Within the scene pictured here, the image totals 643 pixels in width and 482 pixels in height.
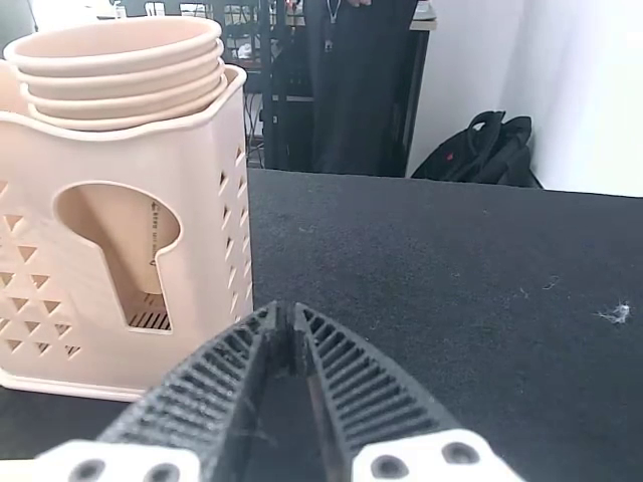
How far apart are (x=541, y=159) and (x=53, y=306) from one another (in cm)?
144.9

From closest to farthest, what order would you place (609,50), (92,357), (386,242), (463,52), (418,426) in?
(418,426) → (92,357) → (386,242) → (609,50) → (463,52)

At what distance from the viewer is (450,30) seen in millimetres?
1630

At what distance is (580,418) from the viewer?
235 mm

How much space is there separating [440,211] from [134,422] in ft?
1.169

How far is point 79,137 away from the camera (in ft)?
0.510

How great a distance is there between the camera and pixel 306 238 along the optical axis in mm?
371

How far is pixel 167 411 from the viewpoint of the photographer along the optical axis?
0.090 metres

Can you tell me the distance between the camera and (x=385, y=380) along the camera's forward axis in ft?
0.321

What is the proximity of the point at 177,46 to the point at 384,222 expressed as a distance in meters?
0.265

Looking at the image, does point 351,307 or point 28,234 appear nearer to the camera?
point 28,234

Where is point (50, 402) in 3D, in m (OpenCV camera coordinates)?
(-0.140, 0.088, 0.242)

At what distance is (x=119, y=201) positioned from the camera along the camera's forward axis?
188 mm

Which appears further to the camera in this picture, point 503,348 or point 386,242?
point 386,242

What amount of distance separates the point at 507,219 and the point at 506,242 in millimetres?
36

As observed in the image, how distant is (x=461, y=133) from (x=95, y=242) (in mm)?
1511

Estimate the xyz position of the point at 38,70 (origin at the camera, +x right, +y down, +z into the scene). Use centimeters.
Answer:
(-9.0, -5.4, 14.9)

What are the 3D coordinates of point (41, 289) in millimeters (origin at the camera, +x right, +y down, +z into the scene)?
(-124, 25, 208)

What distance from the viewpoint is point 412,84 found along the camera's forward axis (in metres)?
1.657

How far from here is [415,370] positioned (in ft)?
0.844

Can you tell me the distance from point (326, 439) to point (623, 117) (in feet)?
3.971

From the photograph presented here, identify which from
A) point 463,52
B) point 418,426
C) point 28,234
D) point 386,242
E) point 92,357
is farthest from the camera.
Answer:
point 463,52

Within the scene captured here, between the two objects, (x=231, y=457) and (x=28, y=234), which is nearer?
(x=231, y=457)
